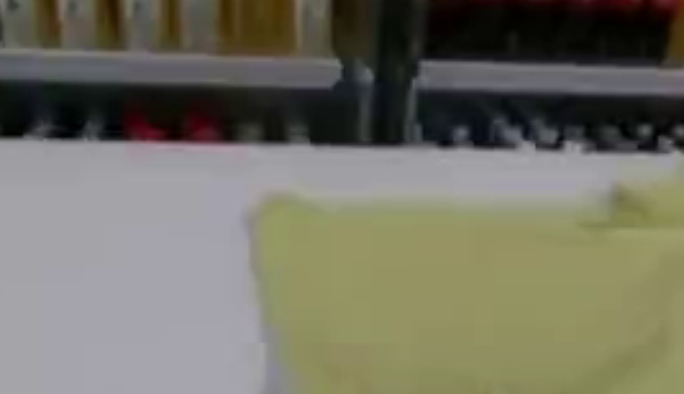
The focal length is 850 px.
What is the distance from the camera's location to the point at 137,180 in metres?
0.625

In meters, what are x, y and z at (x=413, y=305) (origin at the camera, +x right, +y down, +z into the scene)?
(0.042, 0.063, 0.484)

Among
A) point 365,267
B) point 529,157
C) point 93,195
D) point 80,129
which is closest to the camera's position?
point 365,267

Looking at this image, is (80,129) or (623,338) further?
(80,129)

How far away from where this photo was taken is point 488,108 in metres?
1.452

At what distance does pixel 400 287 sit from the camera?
0.503m

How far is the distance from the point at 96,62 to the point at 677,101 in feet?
3.339

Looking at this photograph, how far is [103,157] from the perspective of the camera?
0.660 meters

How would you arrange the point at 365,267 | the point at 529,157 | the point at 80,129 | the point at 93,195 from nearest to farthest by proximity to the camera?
the point at 365,267 < the point at 93,195 < the point at 529,157 < the point at 80,129

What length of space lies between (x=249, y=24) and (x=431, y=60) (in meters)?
0.254

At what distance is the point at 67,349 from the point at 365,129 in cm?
74.7

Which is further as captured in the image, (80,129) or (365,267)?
(80,129)

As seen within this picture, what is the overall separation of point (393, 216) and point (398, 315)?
0.134 meters

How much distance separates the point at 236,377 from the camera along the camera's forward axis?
0.417m

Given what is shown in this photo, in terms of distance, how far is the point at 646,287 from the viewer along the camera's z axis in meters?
0.521

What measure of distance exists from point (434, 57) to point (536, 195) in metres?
0.602

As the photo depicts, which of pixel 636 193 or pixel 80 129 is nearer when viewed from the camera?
pixel 636 193

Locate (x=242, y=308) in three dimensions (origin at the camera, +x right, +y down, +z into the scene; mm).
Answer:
(-53, 62, 474)

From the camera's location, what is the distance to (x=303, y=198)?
2.016 ft

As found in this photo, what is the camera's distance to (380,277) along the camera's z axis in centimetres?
51.5

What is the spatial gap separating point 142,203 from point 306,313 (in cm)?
17.3

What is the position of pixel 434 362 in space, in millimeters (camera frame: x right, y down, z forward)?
(48, 86, 433)

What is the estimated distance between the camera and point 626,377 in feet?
1.408
